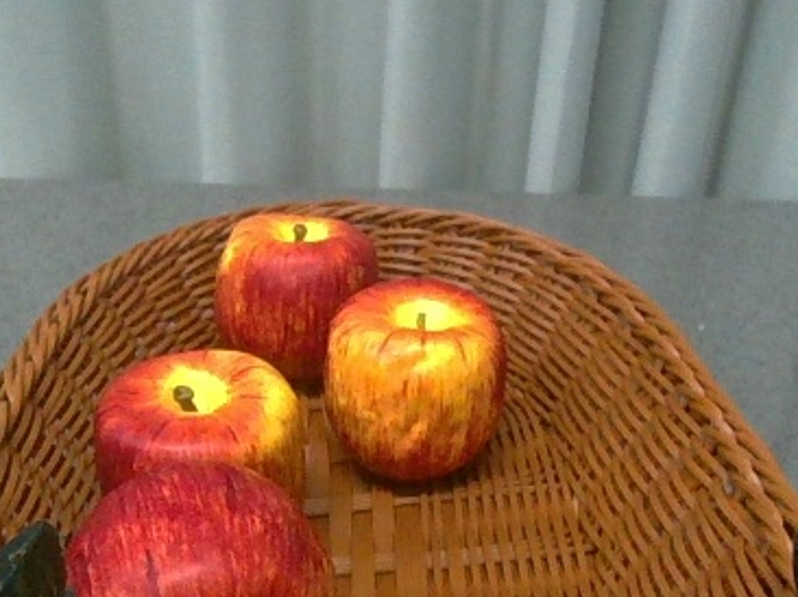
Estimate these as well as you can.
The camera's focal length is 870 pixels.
lateral gap to the basket at pixel (663, 467):
right 0.098m
TCP to the basket at pixel (663, 467) along tool axis:
0.147m
